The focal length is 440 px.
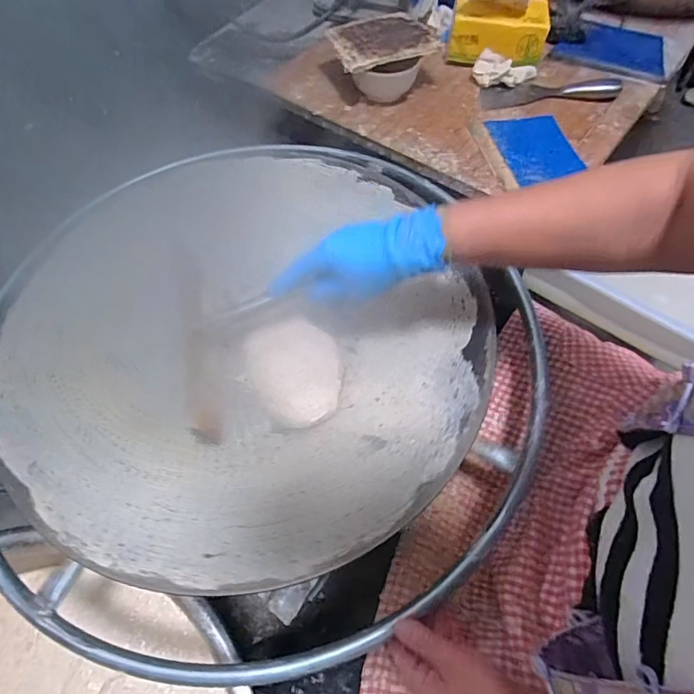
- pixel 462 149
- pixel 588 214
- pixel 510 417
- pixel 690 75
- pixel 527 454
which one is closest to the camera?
pixel 588 214

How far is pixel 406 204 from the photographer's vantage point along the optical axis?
617 millimetres

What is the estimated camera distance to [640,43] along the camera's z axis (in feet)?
2.736

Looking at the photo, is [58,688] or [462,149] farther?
[462,149]

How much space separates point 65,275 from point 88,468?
260mm

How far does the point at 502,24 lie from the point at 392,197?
41.3 cm

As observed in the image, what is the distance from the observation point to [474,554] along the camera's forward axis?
1.417 feet

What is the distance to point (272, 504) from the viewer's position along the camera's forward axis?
412 millimetres

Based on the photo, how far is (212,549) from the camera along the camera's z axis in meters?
0.392

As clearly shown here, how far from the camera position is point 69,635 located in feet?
1.284

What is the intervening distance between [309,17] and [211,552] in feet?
3.608

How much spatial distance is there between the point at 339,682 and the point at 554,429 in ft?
1.229

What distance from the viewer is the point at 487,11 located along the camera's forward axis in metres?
0.763

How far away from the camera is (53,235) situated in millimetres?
627

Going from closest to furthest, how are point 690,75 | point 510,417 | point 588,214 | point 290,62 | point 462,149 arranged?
point 588,214
point 510,417
point 462,149
point 290,62
point 690,75

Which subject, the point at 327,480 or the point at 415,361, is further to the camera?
the point at 415,361

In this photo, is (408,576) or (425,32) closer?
(408,576)

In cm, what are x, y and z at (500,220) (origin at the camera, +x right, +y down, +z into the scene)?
(12.5, -10.2, 37.1)

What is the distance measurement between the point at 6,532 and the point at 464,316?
0.643m

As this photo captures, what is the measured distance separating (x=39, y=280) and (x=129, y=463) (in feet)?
0.975

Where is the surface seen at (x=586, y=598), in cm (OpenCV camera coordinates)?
(19.5, 20.6, 36.2)

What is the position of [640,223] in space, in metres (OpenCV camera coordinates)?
(0.224, -0.094, 0.352)

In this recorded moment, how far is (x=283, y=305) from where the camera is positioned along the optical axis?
49.5cm
